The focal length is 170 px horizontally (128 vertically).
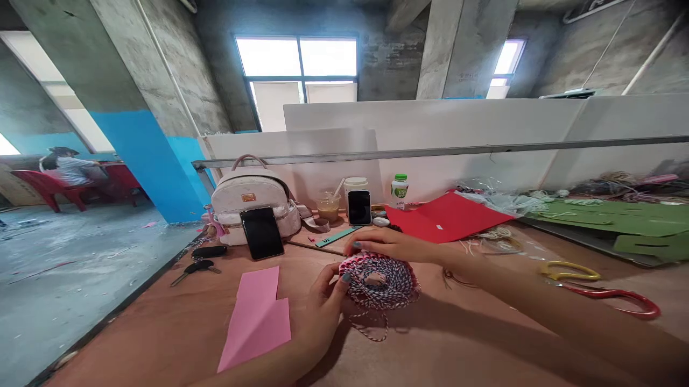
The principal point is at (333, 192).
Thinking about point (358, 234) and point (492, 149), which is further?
point (492, 149)

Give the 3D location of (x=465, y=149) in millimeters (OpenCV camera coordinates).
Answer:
(482, -209, 623)

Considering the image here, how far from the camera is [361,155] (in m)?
0.577

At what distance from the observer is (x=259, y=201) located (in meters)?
0.445

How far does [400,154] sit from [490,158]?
0.404 metres

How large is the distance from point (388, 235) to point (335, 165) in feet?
1.474

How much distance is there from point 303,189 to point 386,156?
350 mm

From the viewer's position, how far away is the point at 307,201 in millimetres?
710

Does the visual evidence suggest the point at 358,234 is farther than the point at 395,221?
No

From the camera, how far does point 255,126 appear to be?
3432 millimetres

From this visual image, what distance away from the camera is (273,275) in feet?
1.231

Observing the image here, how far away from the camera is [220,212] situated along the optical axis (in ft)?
1.399

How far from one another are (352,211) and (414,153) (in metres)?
0.414

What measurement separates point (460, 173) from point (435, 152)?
0.211m

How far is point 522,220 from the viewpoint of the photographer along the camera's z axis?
566mm

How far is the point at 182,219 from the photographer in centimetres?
242.0

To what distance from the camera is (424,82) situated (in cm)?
189.6

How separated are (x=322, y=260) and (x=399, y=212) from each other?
0.390 metres

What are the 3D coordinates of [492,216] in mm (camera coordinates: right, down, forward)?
(496, 98, 530)

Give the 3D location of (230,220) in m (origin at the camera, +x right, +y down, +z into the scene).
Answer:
(-0.255, 0.091, 0.422)
